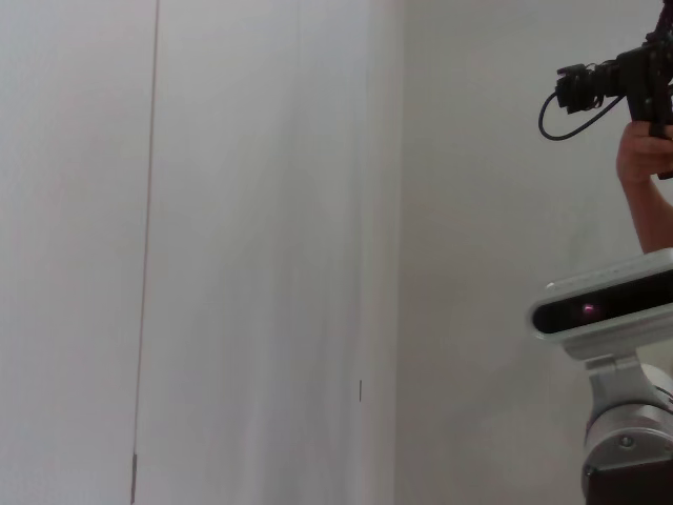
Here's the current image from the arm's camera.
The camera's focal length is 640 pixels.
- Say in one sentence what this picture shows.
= A pale, mostly bare wall fills most of the view, with a silver and black camera-like device on a mount at the right and a hand holding black equipment above it.
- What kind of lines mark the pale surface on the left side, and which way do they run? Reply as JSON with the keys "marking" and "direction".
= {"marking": "thin dark seam lines", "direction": "roughly vertical"}
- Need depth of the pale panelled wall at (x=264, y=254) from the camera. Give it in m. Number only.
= 0.81
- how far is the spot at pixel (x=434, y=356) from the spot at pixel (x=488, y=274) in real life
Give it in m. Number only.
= 0.24
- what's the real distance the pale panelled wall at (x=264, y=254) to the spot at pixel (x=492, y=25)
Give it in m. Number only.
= 1.16
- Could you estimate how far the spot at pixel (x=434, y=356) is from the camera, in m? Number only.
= 1.60
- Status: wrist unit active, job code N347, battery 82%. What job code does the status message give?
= N347
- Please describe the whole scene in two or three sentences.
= Plain whitish panels with thin upright seams take up the left and middle of the view. On the right, a silver device with a rounded black front sits on a metal mount. Above it, a person's hand and forearm reach in, holding a black piece of equipment with a looping cable.
